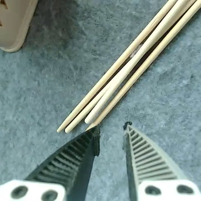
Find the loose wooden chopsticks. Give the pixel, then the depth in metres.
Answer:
(144, 66), 0.158 metres

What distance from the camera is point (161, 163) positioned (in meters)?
0.090

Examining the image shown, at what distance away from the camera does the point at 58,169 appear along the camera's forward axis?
3.52 inches

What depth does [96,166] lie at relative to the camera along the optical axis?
0.191 metres

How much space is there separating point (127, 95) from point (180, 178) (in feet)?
0.322

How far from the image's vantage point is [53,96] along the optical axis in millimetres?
197

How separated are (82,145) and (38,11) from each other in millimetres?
148

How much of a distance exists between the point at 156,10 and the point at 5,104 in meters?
0.185

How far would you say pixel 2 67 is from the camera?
215 millimetres

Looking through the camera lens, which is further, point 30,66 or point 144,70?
point 30,66

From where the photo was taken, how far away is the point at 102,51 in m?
0.173

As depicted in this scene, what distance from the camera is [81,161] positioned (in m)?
0.097

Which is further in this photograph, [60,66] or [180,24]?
[60,66]

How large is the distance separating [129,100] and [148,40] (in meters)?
0.053

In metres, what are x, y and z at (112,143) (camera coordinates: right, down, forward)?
(0.011, 0.042, 0.181)

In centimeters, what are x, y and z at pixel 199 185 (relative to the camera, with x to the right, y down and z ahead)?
(8.4, 7.2, 15.8)

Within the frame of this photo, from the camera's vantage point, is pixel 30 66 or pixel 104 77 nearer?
pixel 104 77

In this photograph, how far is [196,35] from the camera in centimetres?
14.5
